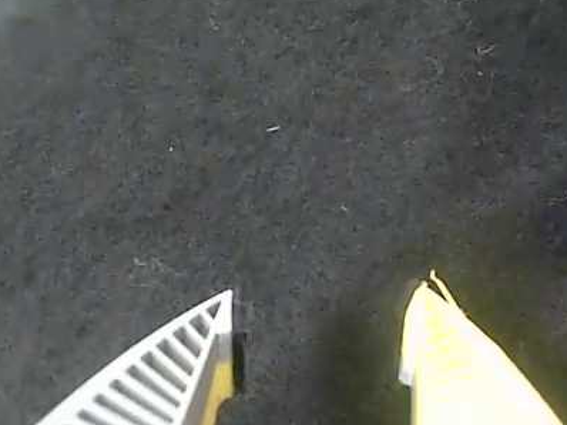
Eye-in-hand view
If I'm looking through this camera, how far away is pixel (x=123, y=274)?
15.4 centimeters
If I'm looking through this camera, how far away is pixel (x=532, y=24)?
15.7 centimeters
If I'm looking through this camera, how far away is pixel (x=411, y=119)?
15.5 centimeters
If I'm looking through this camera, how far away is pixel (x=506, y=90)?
15.4 centimeters
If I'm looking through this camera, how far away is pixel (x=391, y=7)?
16.3 centimeters
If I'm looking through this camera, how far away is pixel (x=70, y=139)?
16.5 centimeters
